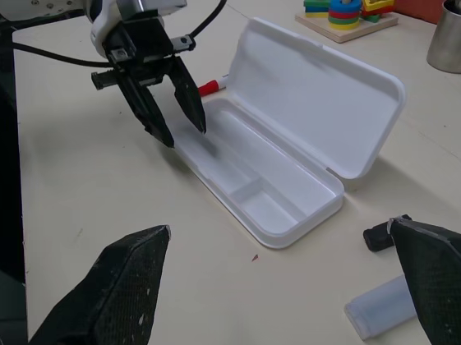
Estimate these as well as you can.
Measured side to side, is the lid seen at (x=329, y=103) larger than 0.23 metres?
no
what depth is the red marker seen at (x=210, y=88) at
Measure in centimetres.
Looks like 41.4 centimetres.
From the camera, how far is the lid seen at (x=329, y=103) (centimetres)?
Somewhere near 28.7 centimetres.
